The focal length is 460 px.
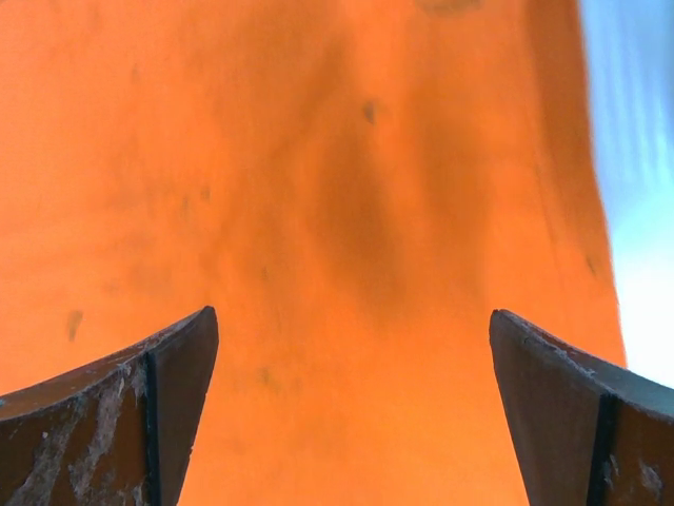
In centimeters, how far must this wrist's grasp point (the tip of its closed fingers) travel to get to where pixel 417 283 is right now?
4.6

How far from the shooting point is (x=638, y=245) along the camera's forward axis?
16.7 cm

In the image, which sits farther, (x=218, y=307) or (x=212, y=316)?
(x=218, y=307)

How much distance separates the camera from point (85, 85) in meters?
0.19

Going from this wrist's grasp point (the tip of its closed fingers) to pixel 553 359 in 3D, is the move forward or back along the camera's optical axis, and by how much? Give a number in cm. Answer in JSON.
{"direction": "back", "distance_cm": 5.0}

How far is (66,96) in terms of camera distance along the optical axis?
19.2cm

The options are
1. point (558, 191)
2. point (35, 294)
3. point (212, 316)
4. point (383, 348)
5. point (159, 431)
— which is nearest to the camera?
point (159, 431)

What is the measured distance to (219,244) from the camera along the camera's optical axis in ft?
0.64

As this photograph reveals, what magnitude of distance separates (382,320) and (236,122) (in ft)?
0.33

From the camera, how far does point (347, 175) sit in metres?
0.18

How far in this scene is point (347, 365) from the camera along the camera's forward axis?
0.647 ft

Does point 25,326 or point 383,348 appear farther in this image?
point 25,326

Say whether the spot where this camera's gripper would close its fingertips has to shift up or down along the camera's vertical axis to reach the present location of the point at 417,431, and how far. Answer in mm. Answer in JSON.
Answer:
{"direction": "down", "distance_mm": 58}

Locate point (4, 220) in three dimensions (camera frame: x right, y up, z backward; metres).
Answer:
(-0.147, 0.014, -0.210)

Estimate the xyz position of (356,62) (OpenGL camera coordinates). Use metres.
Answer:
(0.007, 0.071, -0.170)

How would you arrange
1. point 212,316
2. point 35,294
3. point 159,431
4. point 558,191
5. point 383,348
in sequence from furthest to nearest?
point 35,294 > point 383,348 > point 558,191 > point 212,316 > point 159,431

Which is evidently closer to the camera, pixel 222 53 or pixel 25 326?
pixel 222 53

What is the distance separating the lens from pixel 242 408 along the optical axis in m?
0.21

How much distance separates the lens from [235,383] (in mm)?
208

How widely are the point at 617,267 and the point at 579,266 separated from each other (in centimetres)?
1.4

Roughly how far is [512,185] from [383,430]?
0.12m

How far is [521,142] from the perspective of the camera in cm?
16.6

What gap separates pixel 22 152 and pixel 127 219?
5.3 cm

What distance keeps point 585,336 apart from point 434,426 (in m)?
0.07

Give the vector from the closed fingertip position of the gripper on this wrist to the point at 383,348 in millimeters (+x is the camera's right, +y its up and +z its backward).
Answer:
(15, -19, -44)

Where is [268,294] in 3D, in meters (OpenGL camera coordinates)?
(-0.029, -0.018, -0.196)

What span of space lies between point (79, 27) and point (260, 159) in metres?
0.09
